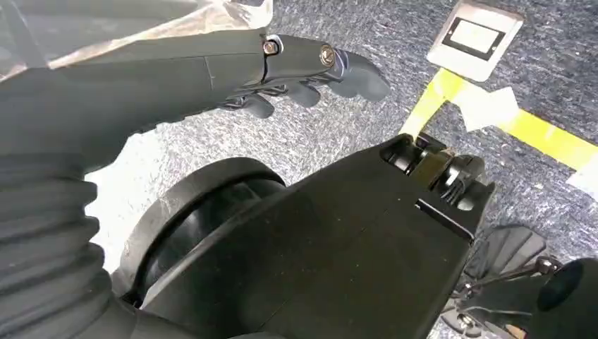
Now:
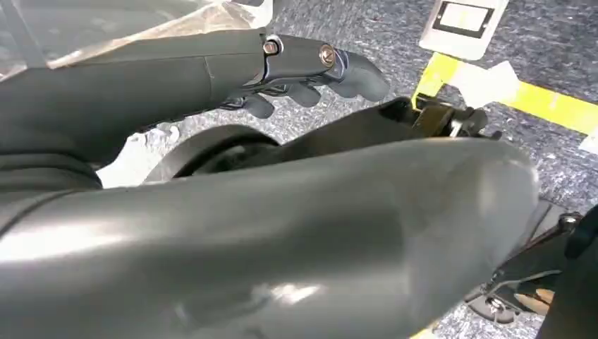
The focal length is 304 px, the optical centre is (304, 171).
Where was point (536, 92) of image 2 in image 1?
[533, 122]
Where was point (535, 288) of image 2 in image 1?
[506, 323]
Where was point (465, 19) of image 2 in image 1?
[475, 39]
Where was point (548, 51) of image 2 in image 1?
[551, 83]
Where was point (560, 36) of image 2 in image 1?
[565, 70]
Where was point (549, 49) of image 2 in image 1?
[552, 82]
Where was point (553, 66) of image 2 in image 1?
[554, 98]
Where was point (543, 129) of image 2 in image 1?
[535, 159]
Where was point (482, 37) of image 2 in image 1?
[489, 60]
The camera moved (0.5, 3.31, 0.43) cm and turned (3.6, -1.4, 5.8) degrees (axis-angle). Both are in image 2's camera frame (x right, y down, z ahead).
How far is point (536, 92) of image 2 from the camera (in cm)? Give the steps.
In image 1: (533, 122)
Lens distortion: small
With the camera's turn undone = (533, 122) rotated by (-3.6, 1.4, -5.8) degrees = (537, 117)
Parallax in y = 117 - 92 = 25 px
Pixels from centre = 117 - 171 = -54 px
Depth = (focal length · move down - pixels from centre · move ahead) / parallax = (304 · 3.31 - (-54) · 0.43) / 25 = (1006.24 - (-23.22)) / 25 = 1029.46 / 25 = 41.2 cm
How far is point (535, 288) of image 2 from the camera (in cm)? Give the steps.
In image 1: (506, 323)
Lens distortion: small
With the camera's turn undone = (506, 323) rotated by (-3.6, 1.4, -5.8) degrees = (540, 328)
Parallax in y = 328 - 288 = 40 px
Pixels from centre = 328 - 171 = 157 px
Depth = (focal length · move down - pixels from centre · move ahead) / parallax = (304 · 3.31 - 157 · 0.43) / 40 = (1006.24 - 67.51) / 40 = 938.73 / 40 = 23.5 cm
